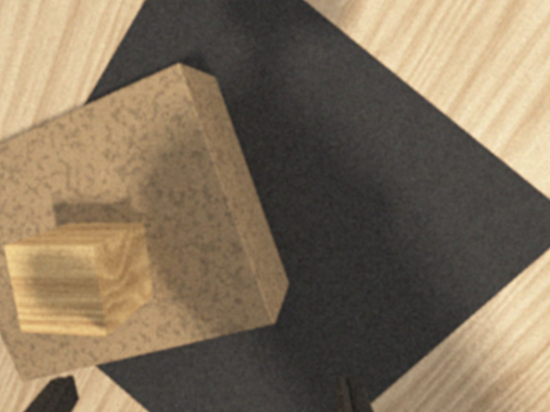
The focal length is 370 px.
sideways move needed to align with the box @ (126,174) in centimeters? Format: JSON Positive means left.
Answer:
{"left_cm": 4.5}
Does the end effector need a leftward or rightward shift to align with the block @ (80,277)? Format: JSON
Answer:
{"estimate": "left"}
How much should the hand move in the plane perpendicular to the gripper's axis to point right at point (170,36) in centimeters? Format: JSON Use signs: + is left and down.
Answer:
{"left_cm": 3.4, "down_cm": -10.5}
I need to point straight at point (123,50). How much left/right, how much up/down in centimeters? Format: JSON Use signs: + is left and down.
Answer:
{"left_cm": 6.2, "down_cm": -9.8}
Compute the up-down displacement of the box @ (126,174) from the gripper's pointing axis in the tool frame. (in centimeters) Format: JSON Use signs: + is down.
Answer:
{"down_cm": -4.5}
